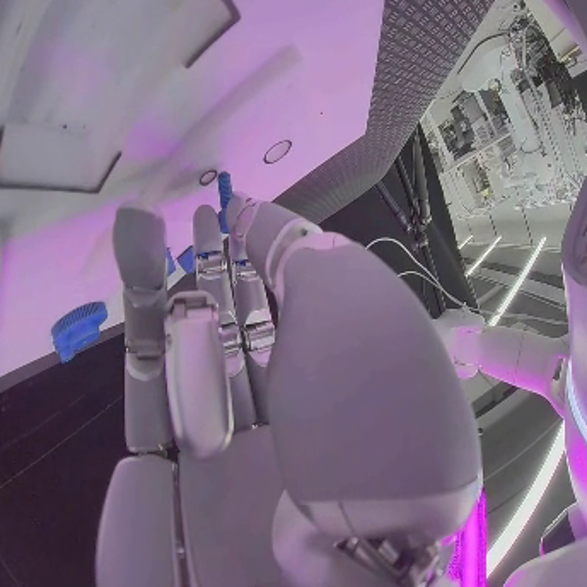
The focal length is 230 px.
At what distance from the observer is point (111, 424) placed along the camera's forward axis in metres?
0.599

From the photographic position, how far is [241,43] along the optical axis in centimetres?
6.2

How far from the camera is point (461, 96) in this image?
84.73 inches

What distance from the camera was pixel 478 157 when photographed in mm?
2176

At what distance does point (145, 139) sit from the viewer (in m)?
0.072

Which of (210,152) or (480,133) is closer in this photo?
(210,152)

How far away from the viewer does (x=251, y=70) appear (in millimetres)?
76

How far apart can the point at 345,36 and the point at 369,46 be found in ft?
0.078

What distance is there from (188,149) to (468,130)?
3768 millimetres

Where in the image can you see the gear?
(75, 330)

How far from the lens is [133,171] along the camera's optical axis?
8.4 centimetres

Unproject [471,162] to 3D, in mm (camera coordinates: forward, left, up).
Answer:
(2255, -2320, 1351)

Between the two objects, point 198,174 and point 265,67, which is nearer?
point 265,67

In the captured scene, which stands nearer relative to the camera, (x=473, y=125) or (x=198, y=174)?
(x=198, y=174)

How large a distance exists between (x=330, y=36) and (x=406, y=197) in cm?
66.6

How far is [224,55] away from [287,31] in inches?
1.08

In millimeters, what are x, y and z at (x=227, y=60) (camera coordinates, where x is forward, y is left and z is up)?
(65, 24, 68)

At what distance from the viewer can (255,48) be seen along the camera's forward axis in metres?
0.068
